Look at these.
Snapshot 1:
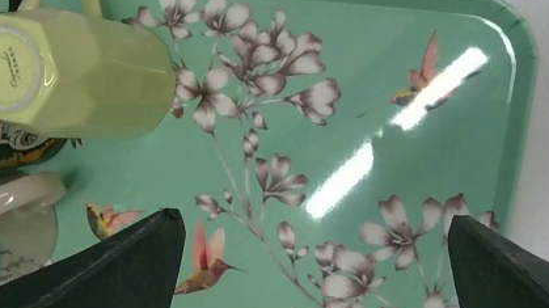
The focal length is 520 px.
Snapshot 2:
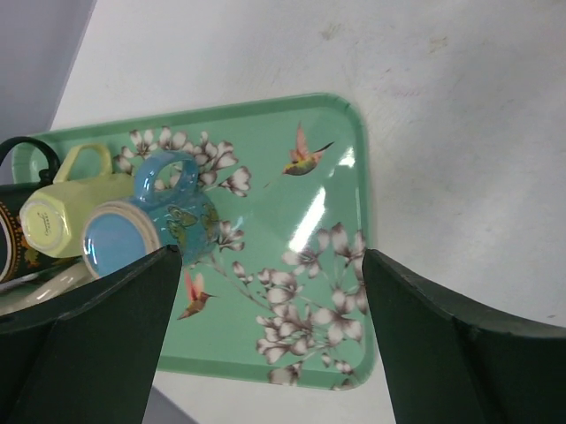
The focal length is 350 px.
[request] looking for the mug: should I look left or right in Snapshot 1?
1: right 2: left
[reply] 2
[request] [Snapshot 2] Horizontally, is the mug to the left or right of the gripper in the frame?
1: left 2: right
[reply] 1
